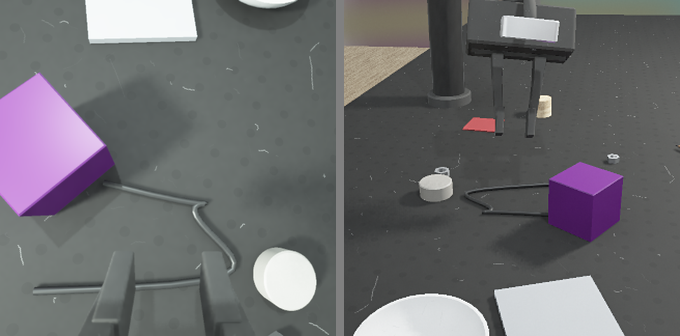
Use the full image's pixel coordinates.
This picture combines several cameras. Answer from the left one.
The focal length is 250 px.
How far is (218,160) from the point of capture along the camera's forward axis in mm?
224

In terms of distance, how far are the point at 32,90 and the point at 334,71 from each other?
0.281 meters

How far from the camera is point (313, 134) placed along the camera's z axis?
0.788 ft

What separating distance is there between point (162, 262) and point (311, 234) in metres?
0.136

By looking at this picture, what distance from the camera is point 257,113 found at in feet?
0.776

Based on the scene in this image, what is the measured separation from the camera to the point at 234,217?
0.216 m

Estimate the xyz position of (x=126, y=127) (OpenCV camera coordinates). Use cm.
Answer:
(-3.7, -3.5, 21.8)

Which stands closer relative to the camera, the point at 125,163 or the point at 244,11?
the point at 125,163

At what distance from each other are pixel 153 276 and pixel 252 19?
0.870 ft

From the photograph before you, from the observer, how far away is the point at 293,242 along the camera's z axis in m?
0.219

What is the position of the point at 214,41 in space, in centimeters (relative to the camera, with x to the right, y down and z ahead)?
(4.6, -12.4, 24.4)

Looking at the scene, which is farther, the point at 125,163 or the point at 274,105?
the point at 274,105

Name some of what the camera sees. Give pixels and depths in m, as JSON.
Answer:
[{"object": "block", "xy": [34, 149], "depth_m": 0.145}, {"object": "cylinder", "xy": [285, 278], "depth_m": 0.192}]

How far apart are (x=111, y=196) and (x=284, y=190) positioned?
0.155m

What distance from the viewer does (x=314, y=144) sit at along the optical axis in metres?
0.238

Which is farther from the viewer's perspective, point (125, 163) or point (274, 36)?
point (274, 36)

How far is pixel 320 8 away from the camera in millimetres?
268

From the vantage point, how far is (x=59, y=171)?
145mm
